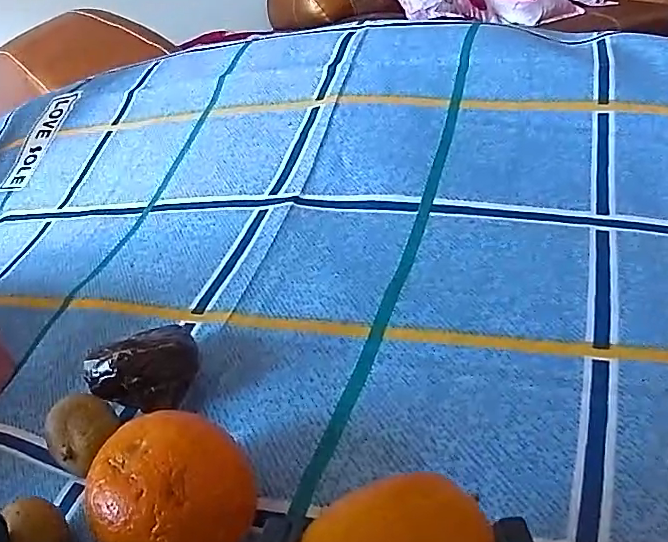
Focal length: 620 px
Quick one: pixel <68, 16> or pixel <645, 136>, which is farther out from the camera?
[a] pixel <68, 16> [b] pixel <645, 136>
-> a
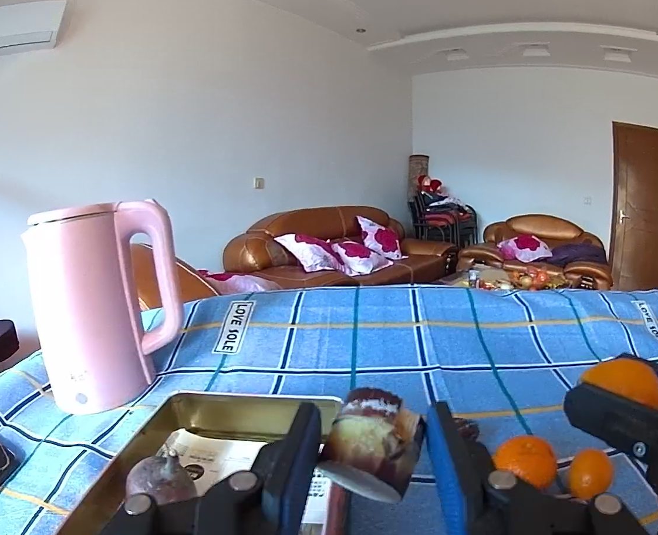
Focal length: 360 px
Quick one: pixel <580, 175> or pixel <269, 87>, which is farther out from the camera?
[a] pixel <580, 175> [b] pixel <269, 87>
-> a
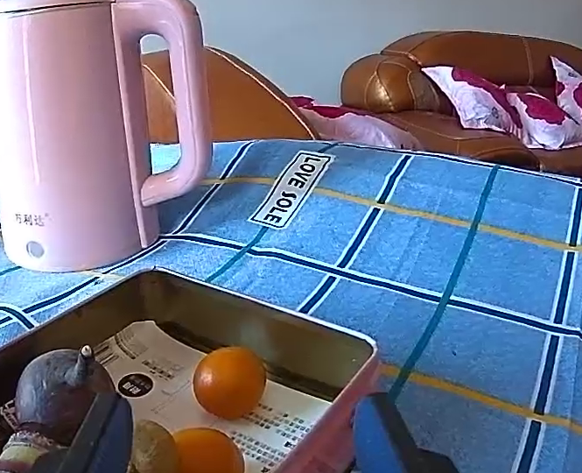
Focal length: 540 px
Quick one: pixel <366, 11> or pixel <72, 243>, which is farther out from the camera?
[a] pixel <366, 11> [b] pixel <72, 243>
-> a
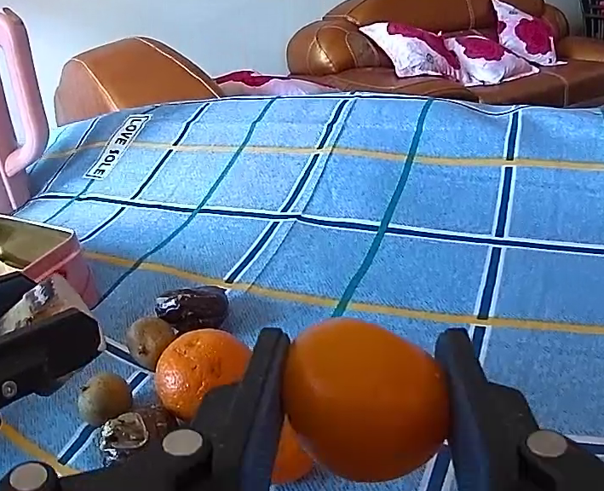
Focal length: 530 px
Quick one: pixel <159, 302> or pixel <280, 168>, which is farther out from the camera?
[a] pixel <280, 168> [b] pixel <159, 302>
-> a
